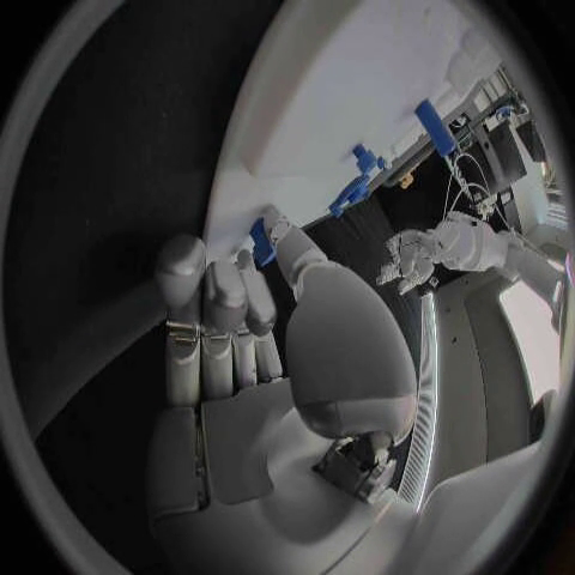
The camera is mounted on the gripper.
From the lens, point column 361, row 215 is about 146 centimetres away.
Seen from the camera, point column 212, row 205 lies at a depth of 7 centimetres.
Judging by eye, point column 140, row 303 is 9 centimetres from the camera.
Between point column 276, row 192 and point column 230, row 252, the lens is nearest to point column 276, row 192.
The scene depth at point column 238, row 236 is 12 centimetres.
The actual distance between point column 140, row 303 and point column 361, row 215 is close to 175 centimetres.
The distance between the lens and point column 175, row 207 is 6 centimetres.
